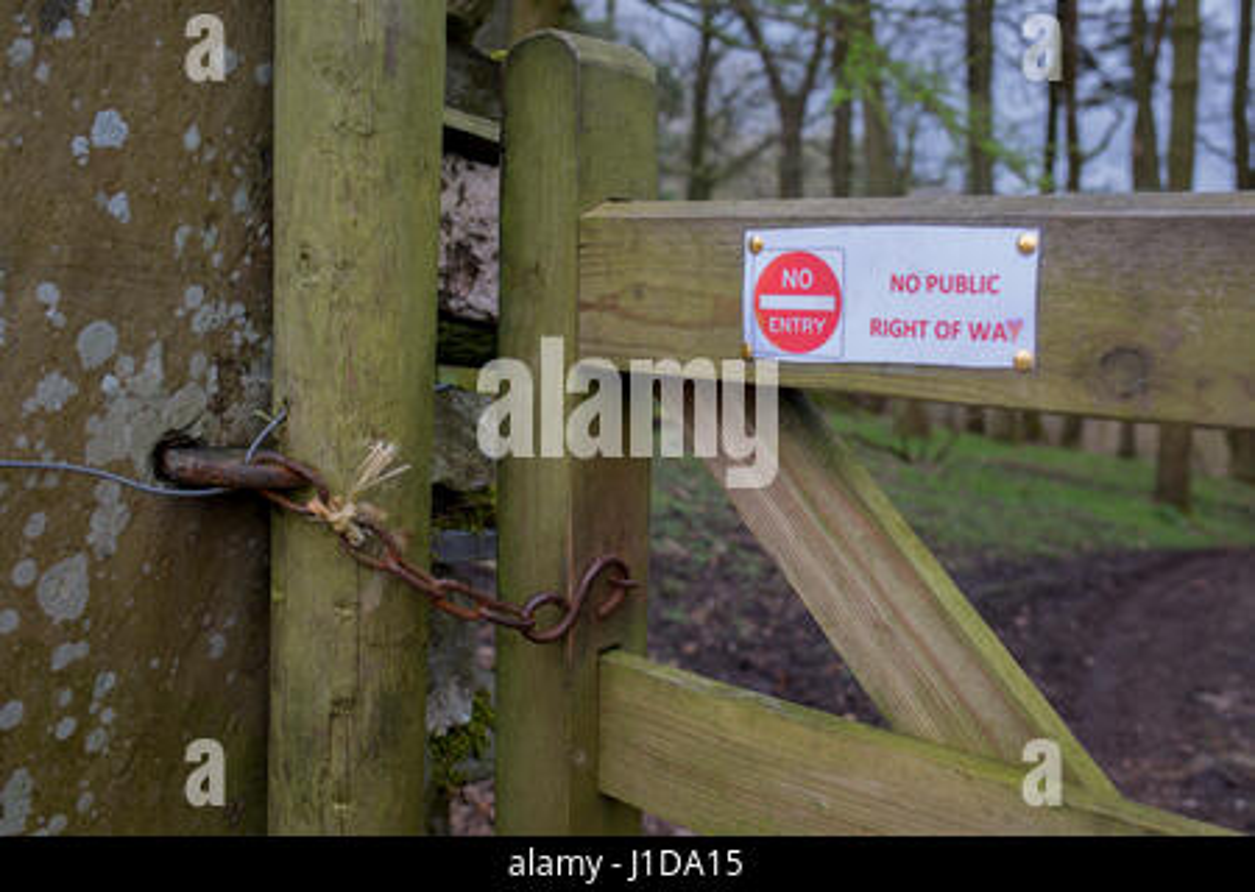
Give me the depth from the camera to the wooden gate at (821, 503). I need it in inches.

approximately 30.3 in

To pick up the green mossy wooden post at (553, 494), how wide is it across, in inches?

approximately 2.6 in

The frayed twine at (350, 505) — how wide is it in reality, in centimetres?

approximately 2.4 cm

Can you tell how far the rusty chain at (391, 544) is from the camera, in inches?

approximately 30.5 in

